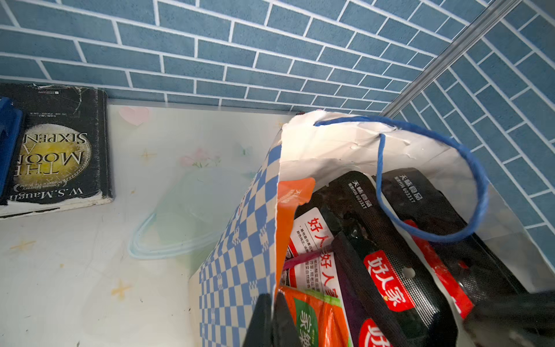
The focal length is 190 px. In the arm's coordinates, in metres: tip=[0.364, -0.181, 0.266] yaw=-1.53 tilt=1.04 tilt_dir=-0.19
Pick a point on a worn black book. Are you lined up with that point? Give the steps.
Worn black book: pixel (60, 176)
Spot straight below the gripper: (211, 304)
Offset right in the picture ≈ -0.242 m
Offset up in the picture ≈ 0.154 m
Picture right, in the arm's axes = (cos(yaw), sin(yaw)) = (cos(-1.53), sin(-1.53)) = (0.041, -0.999)
Picture up, in the arm's axes = (-sin(yaw), cos(yaw)) = (0.999, 0.041)
Move = offset right × picture right + offset up × picture up = -0.242 × (0.041, -0.999) + 0.154 × (0.999, 0.041) = (0.144, 0.248) m
New position = tip + move = (0.364, -0.181) + (0.144, 0.248) = (0.508, 0.067) m
Distance to move = √(0.144² + 0.248²) = 0.287 m
Lined up (within 0.02 m)? 0.287 ≥ 0.02, so no
